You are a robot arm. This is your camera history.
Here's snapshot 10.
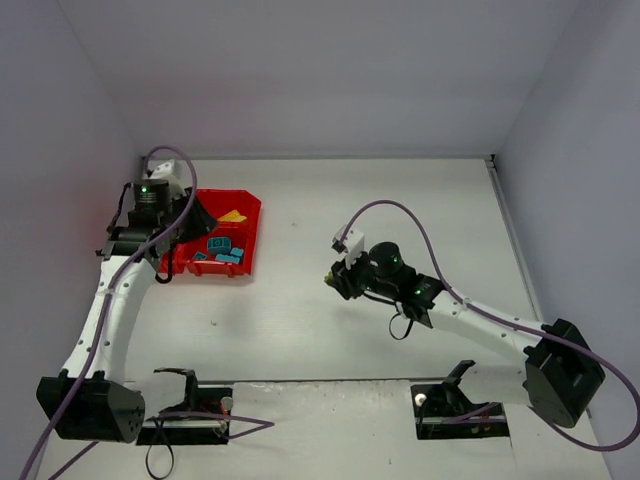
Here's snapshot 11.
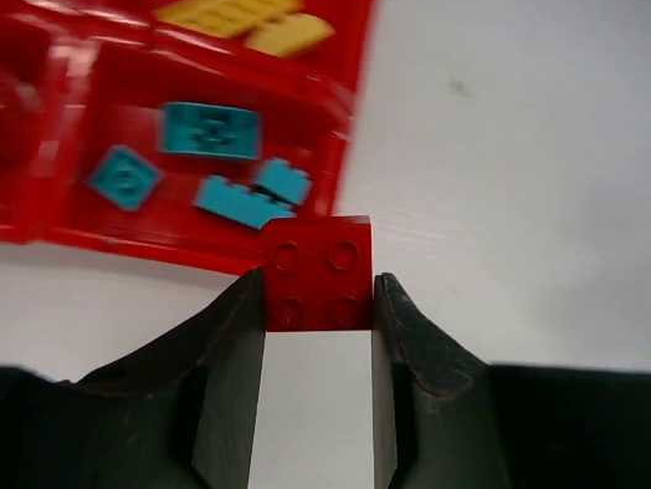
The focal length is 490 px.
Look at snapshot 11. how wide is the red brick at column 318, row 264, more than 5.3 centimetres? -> No.
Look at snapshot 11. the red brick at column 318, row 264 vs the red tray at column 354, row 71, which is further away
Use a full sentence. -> Comparing the red brick at column 318, row 264 with the red tray at column 354, row 71, the object at greater depth is the red tray.
